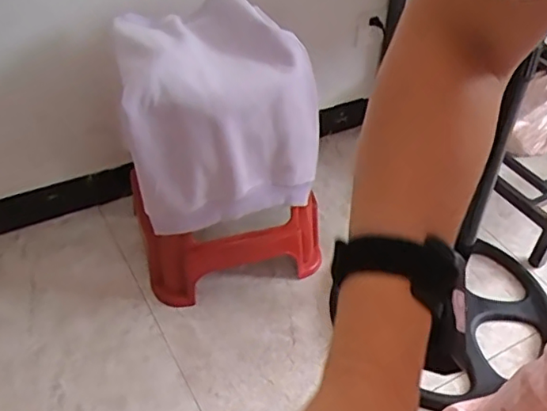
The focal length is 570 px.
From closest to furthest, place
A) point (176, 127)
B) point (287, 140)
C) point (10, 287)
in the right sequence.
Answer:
point (176, 127) → point (287, 140) → point (10, 287)

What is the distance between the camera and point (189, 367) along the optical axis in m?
1.081

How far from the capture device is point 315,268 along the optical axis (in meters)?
1.280

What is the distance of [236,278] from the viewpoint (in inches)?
49.30

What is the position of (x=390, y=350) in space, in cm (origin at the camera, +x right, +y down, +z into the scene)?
(5.7, 7.1, 26.9)

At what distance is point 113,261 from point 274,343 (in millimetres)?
445

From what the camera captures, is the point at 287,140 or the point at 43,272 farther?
the point at 43,272

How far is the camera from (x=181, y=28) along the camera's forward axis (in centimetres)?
106.1

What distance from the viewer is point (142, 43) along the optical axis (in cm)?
106.1

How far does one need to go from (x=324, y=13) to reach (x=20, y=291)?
0.924 meters

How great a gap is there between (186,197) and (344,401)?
2.638 ft

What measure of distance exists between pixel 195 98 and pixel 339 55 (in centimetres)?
61.9

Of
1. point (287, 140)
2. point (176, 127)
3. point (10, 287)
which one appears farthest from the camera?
point (10, 287)

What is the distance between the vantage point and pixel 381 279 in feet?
0.902

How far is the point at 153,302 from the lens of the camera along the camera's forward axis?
1232mm

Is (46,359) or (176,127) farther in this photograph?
(46,359)

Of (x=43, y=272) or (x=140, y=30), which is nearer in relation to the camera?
(x=140, y=30)

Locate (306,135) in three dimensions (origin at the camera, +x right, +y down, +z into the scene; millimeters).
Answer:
(63, -130, 1066)

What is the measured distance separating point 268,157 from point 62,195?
0.632 metres

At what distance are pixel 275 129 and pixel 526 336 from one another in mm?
678

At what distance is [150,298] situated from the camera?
1258 millimetres

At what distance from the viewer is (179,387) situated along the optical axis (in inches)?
41.21

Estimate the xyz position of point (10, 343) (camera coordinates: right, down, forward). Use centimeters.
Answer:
(-53.3, 28.1, 117.2)
